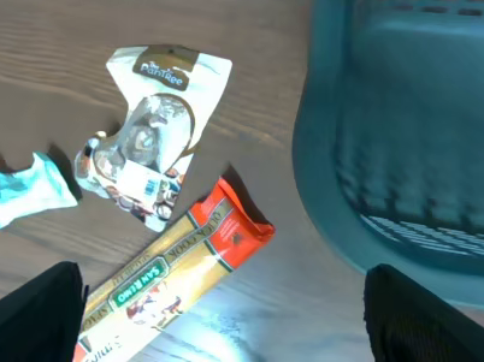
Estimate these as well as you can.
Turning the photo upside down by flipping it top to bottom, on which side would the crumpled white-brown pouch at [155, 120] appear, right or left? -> left
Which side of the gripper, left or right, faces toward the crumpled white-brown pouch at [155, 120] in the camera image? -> left
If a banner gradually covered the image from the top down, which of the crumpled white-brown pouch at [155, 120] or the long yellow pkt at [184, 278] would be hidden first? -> the crumpled white-brown pouch
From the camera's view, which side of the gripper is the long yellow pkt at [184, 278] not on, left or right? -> right
